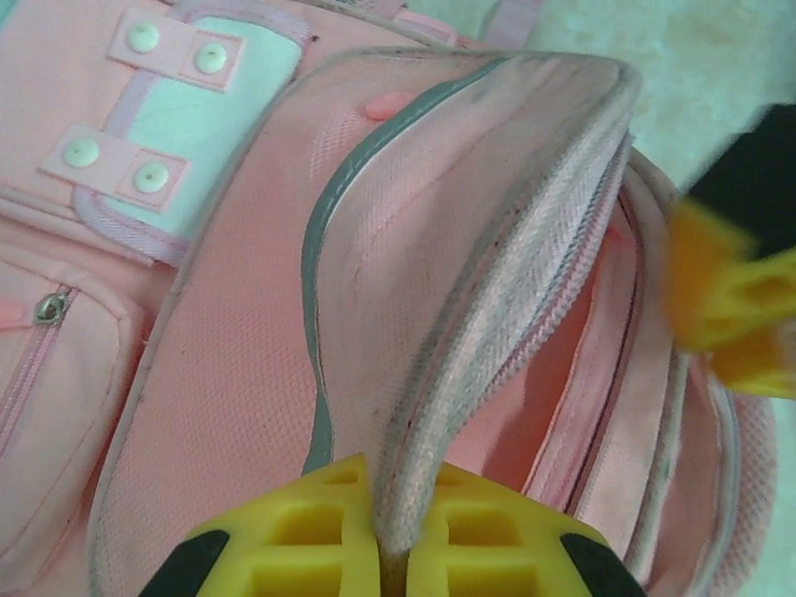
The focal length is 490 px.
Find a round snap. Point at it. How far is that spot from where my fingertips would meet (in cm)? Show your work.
Where the fingertips would meet: pixel (394, 481), depth: about 9.4 cm
Round snap: pixel (81, 152), depth: about 20.4 cm
Forward = object depth - fingertip depth = 20.4 - 9.4 = 11.0 cm
Right of the fingertips: about -13.1 cm
Down from the fingertips: about -9.7 cm
Distance = sqrt(forward^2 + right^2 + down^2) = sqrt(11.0^2 + (-13.1)^2 + (-9.7)^2) = 19.7 cm
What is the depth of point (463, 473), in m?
0.082
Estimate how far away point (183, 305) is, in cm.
18.6
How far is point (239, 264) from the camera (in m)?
0.184
